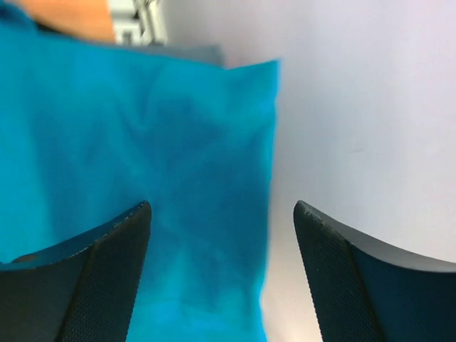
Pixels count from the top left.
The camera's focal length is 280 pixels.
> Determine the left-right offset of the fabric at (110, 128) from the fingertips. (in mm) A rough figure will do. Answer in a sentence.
It comes to 61 mm left.
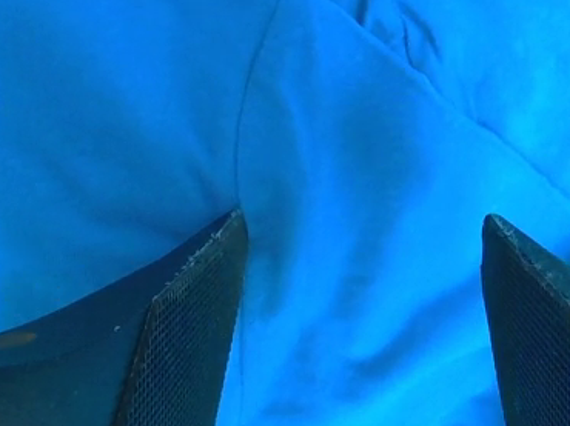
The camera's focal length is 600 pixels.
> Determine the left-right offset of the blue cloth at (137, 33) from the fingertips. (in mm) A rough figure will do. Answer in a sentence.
It comes to 48 mm left.
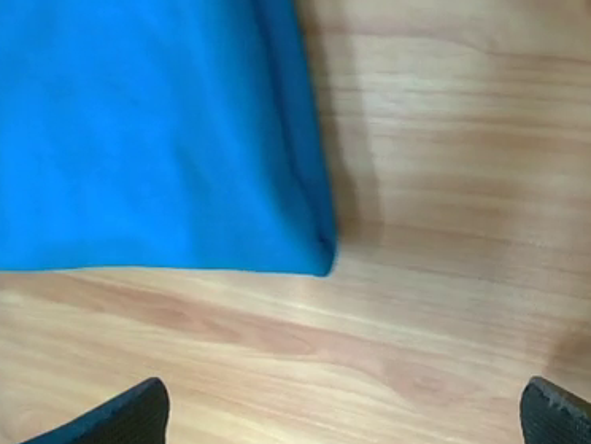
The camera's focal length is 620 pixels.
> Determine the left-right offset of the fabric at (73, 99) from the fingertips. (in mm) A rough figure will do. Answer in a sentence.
It comes to 72 mm left.
